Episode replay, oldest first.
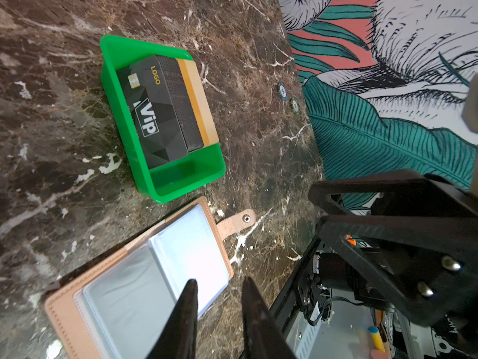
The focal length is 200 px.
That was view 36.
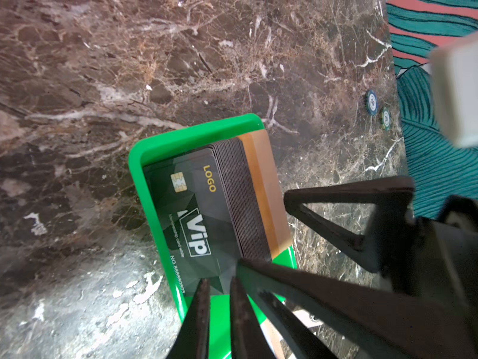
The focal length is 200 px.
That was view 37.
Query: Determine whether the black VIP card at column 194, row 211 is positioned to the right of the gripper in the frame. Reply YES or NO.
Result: NO.
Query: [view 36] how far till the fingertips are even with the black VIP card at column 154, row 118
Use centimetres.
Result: 12.5 cm.
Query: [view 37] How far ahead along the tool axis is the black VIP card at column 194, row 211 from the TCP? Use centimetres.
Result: 4.2 cm.
